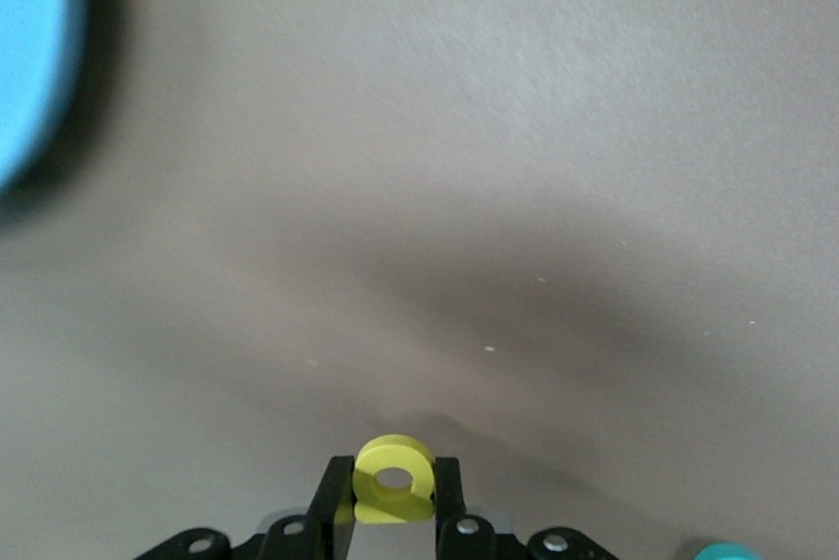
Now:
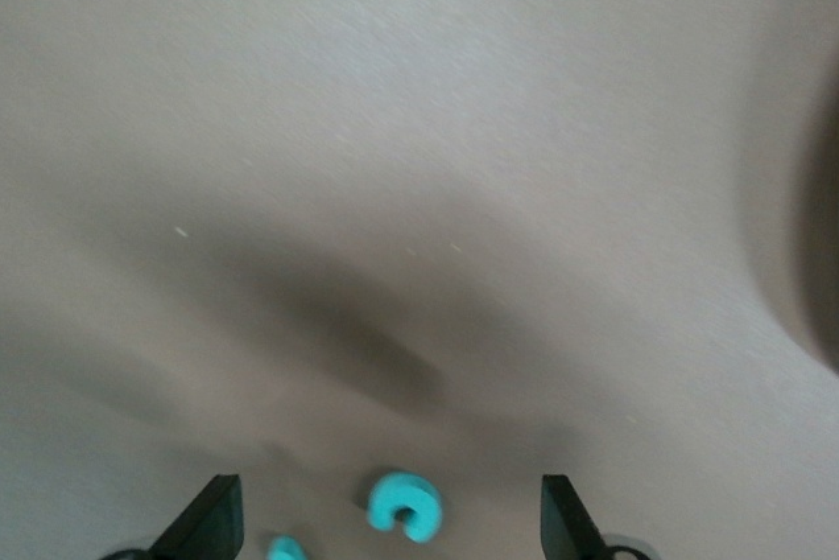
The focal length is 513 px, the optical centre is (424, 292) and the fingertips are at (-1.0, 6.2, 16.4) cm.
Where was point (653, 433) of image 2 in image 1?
out of view
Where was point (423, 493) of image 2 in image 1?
out of view
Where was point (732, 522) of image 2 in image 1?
out of view
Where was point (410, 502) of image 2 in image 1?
out of view
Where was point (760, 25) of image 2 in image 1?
out of view
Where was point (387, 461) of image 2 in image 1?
[703, 532]
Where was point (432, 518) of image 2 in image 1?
out of view
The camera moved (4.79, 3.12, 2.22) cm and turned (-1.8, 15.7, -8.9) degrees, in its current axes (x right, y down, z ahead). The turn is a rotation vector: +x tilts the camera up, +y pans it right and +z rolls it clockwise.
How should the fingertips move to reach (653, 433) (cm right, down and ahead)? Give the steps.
Same point in image 1: out of view, so can't triangulate
Estimated depth ≈ 18.8 cm
Right of the camera = (x − centre x) × depth / focal length = (653 − 424) × 18.8 / 513 = 8.4 cm
Down from the camera = (y − centre y) × depth / focal length = (433 − 292) × 18.8 / 513 = 5.2 cm
From the fingertips = (right, down, depth) − fingertips = (8.4, 5.2, 18.8) − (-1.0, 6.2, 16.4) = (9.4, -1.0, 2.4) cm
Is that point where the fingertips would close? no
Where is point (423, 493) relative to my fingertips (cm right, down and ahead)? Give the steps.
Same point in image 1: out of view, so can't triangulate
Estimated depth ≈ 18.3 cm
Right of the camera = (x − centre x) × depth / focal length = (423 − 424) × 18.3 / 513 = 0.0 cm
Down from the camera = (y − centre y) × depth / focal length = (493 − 292) × 18.3 / 513 = 7.2 cm
From the fingertips = (right, down, depth) − fingertips = (0.0, 7.2, 18.3) − (-1.0, 6.2, 16.4) = (1.0, 1.0, 1.9) cm
Is that point where the fingertips would close? no
